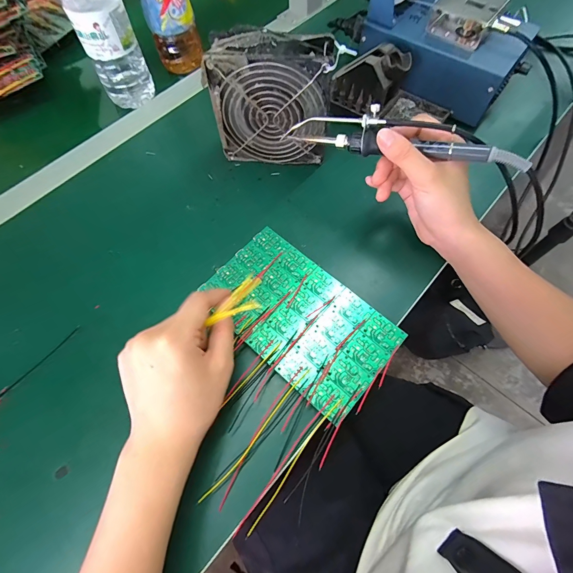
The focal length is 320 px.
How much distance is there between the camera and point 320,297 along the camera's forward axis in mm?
302

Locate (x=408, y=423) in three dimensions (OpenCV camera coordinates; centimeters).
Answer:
(15.3, 17.3, 40.1)

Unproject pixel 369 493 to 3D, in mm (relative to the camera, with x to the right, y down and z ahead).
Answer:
(89, 223, 342)

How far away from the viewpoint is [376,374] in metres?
0.273

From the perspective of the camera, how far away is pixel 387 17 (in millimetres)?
376

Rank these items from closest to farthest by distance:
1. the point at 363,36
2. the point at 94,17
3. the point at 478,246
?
the point at 478,246 < the point at 94,17 < the point at 363,36

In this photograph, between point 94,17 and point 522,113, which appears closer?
point 94,17

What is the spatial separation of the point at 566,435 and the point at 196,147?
0.467 m

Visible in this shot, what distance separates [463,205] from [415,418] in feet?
0.884

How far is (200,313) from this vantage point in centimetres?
22.8

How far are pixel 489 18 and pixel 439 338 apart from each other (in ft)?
2.555

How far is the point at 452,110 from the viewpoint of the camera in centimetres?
40.2

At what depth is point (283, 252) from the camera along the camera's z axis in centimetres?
32.1

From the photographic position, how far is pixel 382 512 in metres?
0.341

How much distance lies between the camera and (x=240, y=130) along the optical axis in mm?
351

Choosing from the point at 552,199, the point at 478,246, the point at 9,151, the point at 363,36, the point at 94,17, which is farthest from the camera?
the point at 552,199

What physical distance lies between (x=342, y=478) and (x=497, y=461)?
0.148 m

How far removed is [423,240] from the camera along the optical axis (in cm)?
32.0

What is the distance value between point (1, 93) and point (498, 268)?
630 millimetres

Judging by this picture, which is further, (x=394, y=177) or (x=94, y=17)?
(x=94, y=17)

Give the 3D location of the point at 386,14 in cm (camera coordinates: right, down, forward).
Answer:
(11.8, -32.0, 37.4)

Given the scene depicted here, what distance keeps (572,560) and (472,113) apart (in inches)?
17.00

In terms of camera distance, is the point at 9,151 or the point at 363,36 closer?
the point at 363,36
